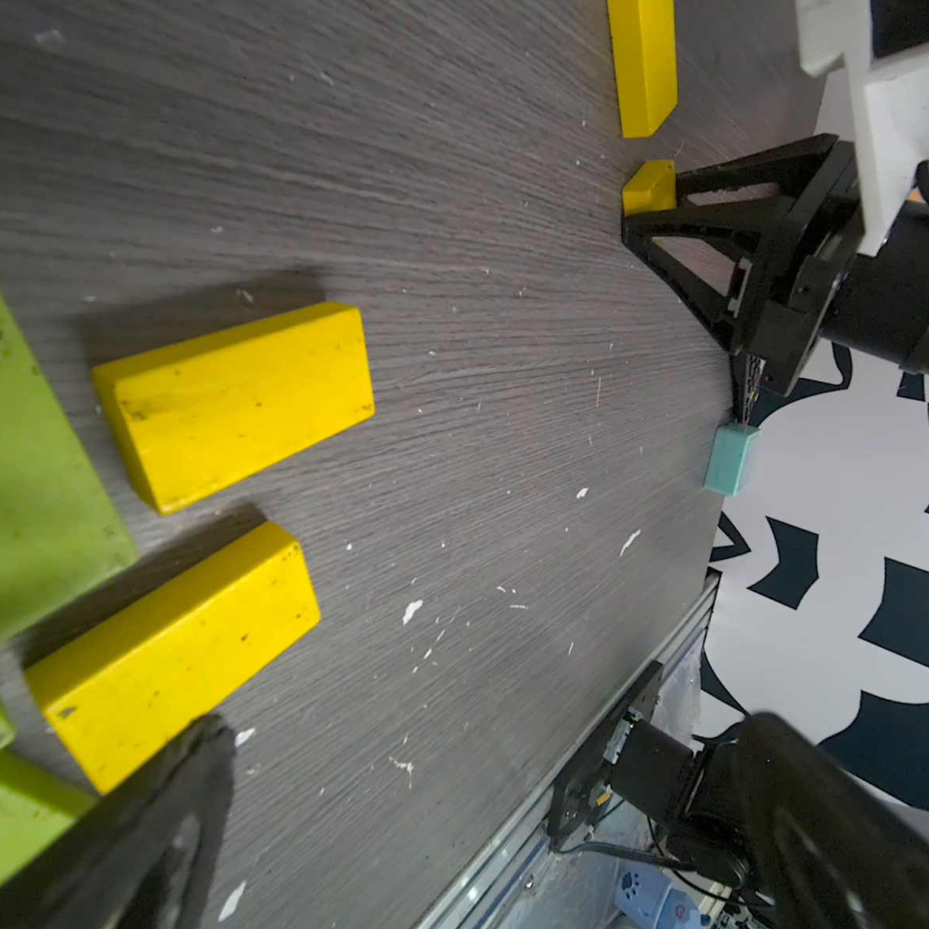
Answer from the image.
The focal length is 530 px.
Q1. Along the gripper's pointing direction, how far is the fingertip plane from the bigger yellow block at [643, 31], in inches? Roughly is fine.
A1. About 8 inches.

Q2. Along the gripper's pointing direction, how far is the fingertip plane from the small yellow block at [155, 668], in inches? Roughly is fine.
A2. About 1 inch.

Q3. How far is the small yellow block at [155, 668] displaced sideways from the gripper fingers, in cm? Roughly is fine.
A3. Left 7 centimetres.

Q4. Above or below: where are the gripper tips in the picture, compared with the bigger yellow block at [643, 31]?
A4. In the picture, the gripper tips are below the bigger yellow block at [643, 31].

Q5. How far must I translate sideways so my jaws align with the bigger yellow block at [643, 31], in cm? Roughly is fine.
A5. Right 7 centimetres.

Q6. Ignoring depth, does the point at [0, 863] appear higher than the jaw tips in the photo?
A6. No.

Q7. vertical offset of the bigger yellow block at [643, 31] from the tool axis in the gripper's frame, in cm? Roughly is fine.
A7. The gripper should go 13 centimetres up.

